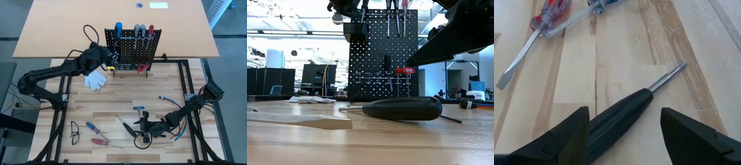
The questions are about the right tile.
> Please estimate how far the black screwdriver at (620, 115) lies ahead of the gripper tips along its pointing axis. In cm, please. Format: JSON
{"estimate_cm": 5.6}
